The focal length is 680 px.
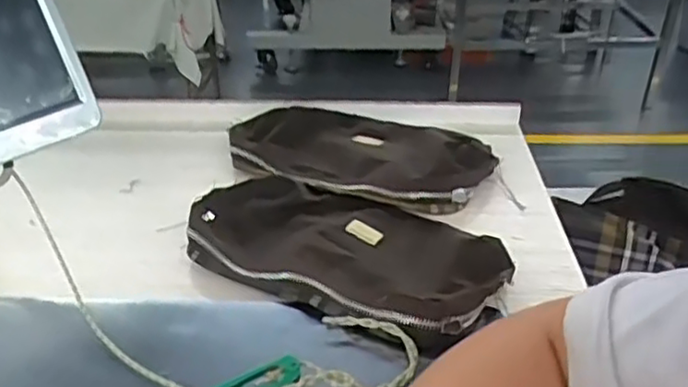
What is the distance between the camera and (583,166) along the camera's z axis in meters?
2.152

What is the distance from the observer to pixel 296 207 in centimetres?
59.0

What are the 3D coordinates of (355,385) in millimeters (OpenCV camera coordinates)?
(7, 114, 403)

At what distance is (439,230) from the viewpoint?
0.562 m

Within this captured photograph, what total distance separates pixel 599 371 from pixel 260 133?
1.536 feet

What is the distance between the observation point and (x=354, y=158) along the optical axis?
25.80 inches

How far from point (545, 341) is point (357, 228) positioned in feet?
0.819

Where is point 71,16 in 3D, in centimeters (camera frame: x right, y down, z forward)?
(-98.1, -63.9, 245.0)

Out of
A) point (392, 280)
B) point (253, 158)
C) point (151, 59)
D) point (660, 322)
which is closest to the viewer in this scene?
point (660, 322)

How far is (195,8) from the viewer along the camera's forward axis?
234.8cm

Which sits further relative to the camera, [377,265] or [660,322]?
[377,265]

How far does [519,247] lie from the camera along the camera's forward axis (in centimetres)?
54.0

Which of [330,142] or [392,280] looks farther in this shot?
[330,142]

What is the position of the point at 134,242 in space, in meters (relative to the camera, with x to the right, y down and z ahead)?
(-0.175, 0.041, 0.569)

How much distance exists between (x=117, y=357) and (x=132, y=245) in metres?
0.149

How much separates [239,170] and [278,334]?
219mm

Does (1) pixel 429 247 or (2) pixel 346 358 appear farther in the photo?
(1) pixel 429 247

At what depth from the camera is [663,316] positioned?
0.283m

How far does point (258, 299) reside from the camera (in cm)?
48.5

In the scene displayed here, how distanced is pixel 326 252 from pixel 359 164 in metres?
0.145

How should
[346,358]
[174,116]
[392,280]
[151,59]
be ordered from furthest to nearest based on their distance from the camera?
[151,59], [174,116], [392,280], [346,358]

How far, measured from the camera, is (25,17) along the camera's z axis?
494mm

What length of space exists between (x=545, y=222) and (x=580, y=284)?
0.282 feet
